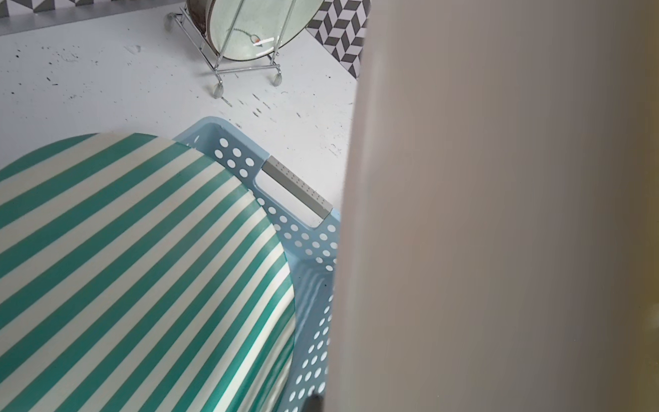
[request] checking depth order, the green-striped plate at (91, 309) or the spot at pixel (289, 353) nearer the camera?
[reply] the green-striped plate at (91, 309)
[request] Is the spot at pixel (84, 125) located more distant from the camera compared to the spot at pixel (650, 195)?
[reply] yep
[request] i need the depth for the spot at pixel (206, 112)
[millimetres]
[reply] about 438 mm
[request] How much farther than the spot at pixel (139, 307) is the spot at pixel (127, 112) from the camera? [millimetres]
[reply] about 147 mm
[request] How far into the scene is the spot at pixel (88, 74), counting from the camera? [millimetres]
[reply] about 373 mm
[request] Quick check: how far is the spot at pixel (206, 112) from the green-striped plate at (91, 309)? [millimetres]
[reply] about 291 mm
